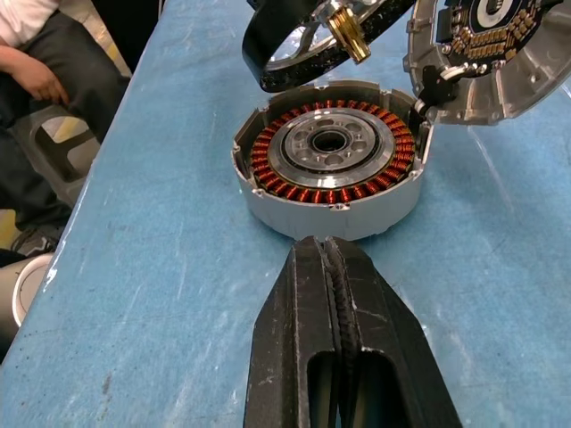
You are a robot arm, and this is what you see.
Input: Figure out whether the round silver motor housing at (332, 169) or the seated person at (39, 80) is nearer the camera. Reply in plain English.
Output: The round silver motor housing, I think.
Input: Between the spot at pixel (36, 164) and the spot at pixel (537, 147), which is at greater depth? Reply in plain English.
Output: The spot at pixel (36, 164) is deeper.
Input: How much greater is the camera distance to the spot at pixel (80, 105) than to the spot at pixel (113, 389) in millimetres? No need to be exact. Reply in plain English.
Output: About 724 mm further away.
